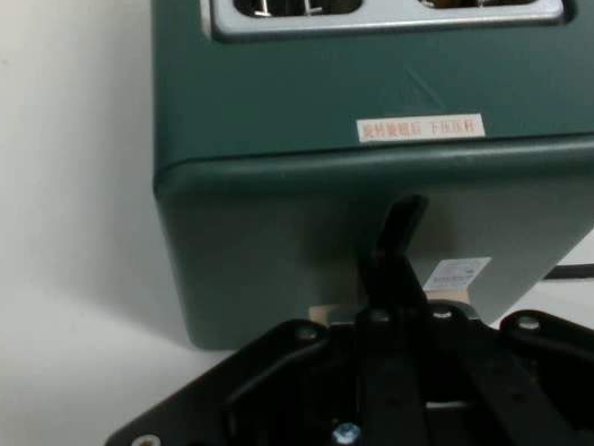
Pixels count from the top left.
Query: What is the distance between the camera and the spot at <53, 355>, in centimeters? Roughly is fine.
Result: 29cm
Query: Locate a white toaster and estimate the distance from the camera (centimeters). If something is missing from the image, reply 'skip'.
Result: skip
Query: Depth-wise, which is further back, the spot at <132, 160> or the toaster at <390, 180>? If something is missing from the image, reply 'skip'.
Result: The spot at <132, 160>
